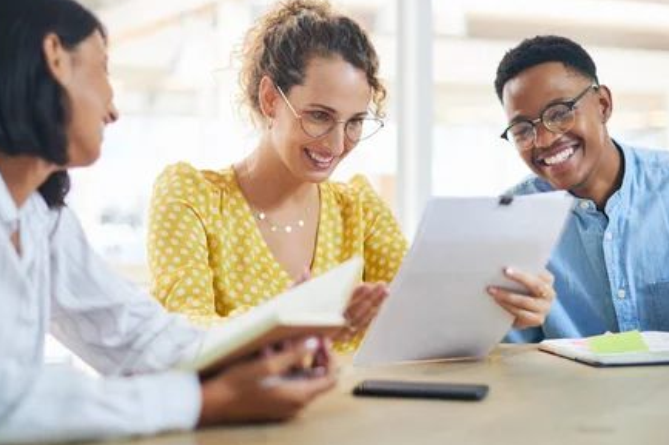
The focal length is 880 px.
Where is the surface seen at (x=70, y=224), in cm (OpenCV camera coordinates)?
(-39, 0, 129)

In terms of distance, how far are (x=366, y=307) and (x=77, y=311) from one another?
1.59ft

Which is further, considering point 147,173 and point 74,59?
point 147,173

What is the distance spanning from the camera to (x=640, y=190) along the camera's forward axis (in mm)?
2034

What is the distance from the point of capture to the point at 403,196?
2.96m

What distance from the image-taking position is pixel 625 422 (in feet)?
3.61

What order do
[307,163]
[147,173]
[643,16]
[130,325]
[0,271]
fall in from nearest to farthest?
[0,271], [130,325], [307,163], [147,173], [643,16]

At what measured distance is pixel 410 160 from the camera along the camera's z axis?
294 centimetres

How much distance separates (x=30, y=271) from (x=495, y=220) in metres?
0.71

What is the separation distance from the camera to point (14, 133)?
1046 millimetres

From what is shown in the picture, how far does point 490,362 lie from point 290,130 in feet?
2.30

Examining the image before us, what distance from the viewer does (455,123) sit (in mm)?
3138

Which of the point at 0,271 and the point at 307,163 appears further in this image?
the point at 307,163

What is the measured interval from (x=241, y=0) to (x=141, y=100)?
473 millimetres

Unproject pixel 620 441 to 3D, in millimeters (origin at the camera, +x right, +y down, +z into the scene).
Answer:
(324, 248, 1008)

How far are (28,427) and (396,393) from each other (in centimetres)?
51

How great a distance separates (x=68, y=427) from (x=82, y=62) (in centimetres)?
47

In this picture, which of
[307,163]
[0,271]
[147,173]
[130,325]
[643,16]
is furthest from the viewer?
[643,16]

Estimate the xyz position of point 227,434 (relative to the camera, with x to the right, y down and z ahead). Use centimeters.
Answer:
(-12, 24, 100)

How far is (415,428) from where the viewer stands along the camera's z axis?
3.45 feet

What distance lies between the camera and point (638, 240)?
1.98 metres

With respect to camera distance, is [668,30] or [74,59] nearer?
[74,59]

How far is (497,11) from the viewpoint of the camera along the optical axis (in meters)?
3.20
